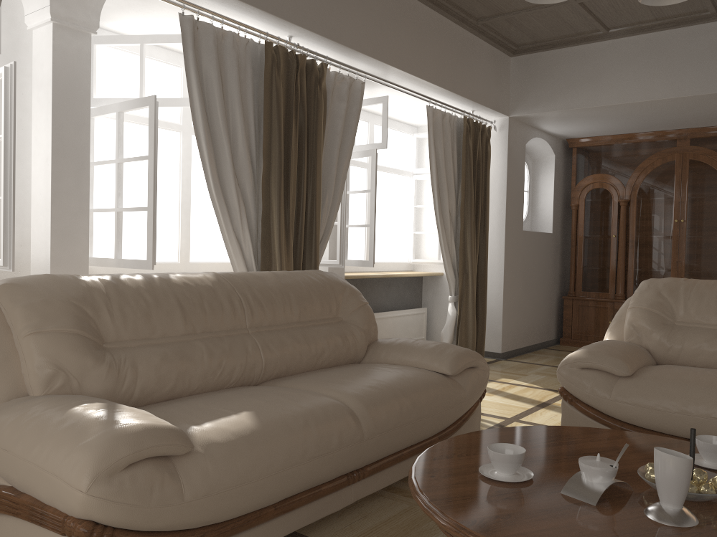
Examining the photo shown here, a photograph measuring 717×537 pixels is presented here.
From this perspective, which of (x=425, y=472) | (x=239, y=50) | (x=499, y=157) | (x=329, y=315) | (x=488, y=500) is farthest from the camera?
(x=499, y=157)

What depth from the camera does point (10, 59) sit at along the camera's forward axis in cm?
330

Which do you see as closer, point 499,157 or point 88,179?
point 88,179

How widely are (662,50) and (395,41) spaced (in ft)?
7.63

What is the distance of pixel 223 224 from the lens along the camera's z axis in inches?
140

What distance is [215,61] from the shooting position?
3.42 meters

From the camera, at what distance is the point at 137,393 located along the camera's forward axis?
84.6 inches

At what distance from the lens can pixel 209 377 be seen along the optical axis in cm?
239

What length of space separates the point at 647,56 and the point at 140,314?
474 centimetres

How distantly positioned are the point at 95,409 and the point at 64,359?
1.15ft

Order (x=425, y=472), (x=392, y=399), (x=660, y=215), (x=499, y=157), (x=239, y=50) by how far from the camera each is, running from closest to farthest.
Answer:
(x=425, y=472)
(x=392, y=399)
(x=239, y=50)
(x=499, y=157)
(x=660, y=215)

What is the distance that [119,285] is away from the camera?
232cm

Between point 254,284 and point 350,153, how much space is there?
5.95ft

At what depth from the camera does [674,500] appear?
1.49 meters

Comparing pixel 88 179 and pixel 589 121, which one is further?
pixel 589 121

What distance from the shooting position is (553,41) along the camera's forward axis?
5.60 meters

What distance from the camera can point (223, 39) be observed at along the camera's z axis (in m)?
3.51

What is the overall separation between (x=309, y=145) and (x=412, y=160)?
2724mm

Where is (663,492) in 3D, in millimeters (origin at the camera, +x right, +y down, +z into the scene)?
(720, 528, 1499)

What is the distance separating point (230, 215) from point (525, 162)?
424 cm

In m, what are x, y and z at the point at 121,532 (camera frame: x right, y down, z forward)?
(-0.58, 0.65, 1.56)

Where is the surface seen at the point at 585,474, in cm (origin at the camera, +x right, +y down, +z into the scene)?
(59, 53, 164)

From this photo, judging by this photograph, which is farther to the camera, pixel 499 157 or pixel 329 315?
pixel 499 157
